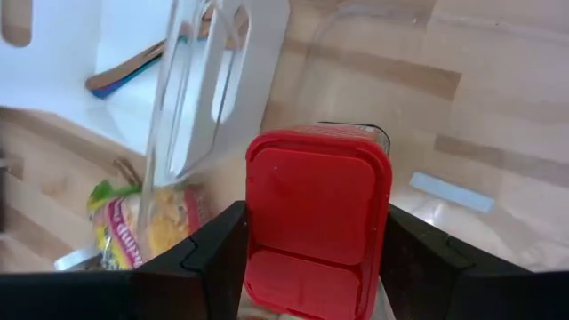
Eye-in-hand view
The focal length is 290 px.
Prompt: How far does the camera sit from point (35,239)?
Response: 36.0 cm

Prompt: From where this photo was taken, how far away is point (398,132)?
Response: 17.5 cm

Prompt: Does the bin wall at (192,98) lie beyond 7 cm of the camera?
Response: yes

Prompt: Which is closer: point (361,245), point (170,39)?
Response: point (361,245)

